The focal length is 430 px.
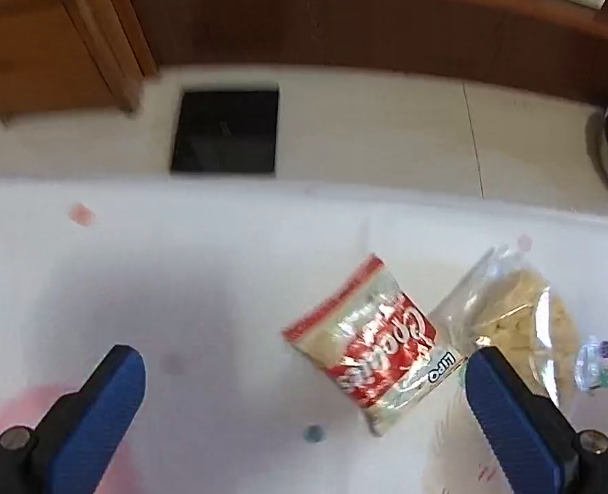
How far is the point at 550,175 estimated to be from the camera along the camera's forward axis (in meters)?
1.025

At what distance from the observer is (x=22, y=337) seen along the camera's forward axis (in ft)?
0.757

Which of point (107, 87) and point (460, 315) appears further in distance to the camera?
point (107, 87)

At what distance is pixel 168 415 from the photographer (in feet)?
0.737

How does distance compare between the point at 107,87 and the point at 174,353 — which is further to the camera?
the point at 107,87

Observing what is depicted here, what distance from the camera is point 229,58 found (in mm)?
1021

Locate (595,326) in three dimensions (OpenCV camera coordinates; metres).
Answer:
(0.207, 0.058, 0.246)

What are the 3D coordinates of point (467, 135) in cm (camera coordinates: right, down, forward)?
(43.3, -29.4, 104.1)

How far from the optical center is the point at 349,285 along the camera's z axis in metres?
0.248

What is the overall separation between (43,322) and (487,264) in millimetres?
289

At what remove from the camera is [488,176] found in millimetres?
1012

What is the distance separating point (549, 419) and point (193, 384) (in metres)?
0.198

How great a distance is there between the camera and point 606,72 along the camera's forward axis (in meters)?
0.896

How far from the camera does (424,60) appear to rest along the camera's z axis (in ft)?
3.258

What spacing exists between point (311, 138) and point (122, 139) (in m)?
0.490

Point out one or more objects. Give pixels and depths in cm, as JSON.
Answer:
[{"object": "cartoon-printed cloth", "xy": [192, 266], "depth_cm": 24.8}, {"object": "long wooden cabinet", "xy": [372, 9], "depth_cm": 82.3}]

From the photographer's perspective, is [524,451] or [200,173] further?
[200,173]

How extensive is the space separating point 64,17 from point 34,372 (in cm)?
73.8
